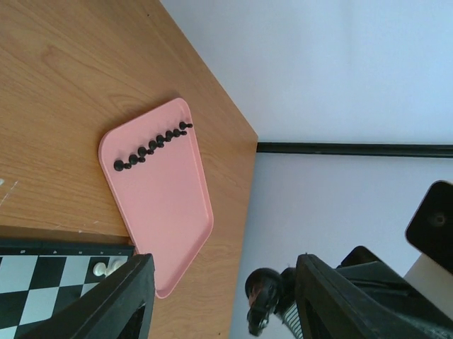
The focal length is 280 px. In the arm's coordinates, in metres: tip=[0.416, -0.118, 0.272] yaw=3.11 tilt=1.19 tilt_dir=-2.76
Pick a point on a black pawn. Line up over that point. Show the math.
Black pawn: pixel (118, 165)
Spot straight below the gripper: left of the image
Error right in the image ≈ 0.200 m
Error up in the image ≈ 0.028 m
Image right, in the arm's axes = (cos(yaw), sin(yaw)) = (cos(3.11), sin(3.11)) = (-1.000, 0.032)
Image up, in the arm's axes = (-sin(yaw), cos(yaw)) = (-0.032, -1.000)
Move = error right × image right + error up × image up = 0.200 × (-1.000, 0.032) + 0.028 × (-0.032, -1.000) = (-0.201, -0.022) m
Target = tip + move = (0.416, -0.118) + (-0.201, -0.022) = (0.215, -0.140) m
Length of the move = √((-0.201)² + (-0.022)²) = 0.202 m
Lined up already (within 0.02 m)? 0.202 ≥ 0.02, so no
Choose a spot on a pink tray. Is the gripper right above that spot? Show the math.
Pink tray: pixel (161, 195)
Spot straight below the gripper: left of the image
Error right in the image ≈ 0.301 m
Error up in the image ≈ -0.027 m
Image right, in the arm's axes = (cos(yaw), sin(yaw)) = (cos(3.11), sin(3.11)) = (-1.000, 0.032)
Image up, in the arm's axes = (-sin(yaw), cos(yaw)) = (-0.032, -1.000)
Move = error right × image right + error up × image up = 0.301 × (-1.000, 0.032) + (-0.027) × (-0.032, -1.000) = (-0.300, 0.037) m
Target = tip + move = (0.416, -0.118) + (-0.300, 0.037) = (0.116, -0.081) m
Length of the move = √((-0.300)² + 0.037²) = 0.302 m
Lined up (within 0.02 m)? 0.302 ≥ 0.02, so no
